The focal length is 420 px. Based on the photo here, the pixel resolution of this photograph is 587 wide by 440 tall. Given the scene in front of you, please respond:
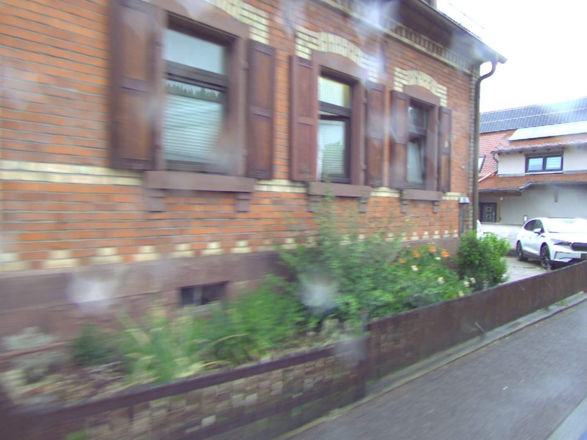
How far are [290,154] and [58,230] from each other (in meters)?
2.85

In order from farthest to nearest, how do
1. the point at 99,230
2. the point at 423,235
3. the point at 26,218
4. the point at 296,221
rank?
the point at 423,235
the point at 296,221
the point at 99,230
the point at 26,218

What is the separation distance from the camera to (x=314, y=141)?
5.52 metres

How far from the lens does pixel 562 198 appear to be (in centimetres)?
2178

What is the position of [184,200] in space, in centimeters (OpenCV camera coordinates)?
(-113, -20, 425)

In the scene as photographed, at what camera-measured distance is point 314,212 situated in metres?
5.15

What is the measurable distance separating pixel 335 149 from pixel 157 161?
3.17m

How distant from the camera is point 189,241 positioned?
4346mm

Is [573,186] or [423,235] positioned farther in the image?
[573,186]

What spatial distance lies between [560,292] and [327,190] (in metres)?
4.13

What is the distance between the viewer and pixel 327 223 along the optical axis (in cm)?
489

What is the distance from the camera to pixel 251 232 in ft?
16.1

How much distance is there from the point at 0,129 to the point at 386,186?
17.3 feet

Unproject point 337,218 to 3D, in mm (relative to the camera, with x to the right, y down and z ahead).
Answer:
(553, -19, 5317)

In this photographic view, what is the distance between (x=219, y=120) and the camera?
4.79 m

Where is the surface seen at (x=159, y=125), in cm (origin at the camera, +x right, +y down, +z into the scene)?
(-130, -89, 398)

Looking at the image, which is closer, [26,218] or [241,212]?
[26,218]

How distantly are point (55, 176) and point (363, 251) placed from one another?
10.6ft

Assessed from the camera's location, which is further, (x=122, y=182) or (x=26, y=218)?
(x=122, y=182)

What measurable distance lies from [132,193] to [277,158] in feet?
6.30

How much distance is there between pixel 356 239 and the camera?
5236 millimetres

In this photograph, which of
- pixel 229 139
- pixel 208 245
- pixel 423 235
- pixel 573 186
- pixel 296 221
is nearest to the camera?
pixel 208 245

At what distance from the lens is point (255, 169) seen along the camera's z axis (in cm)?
483
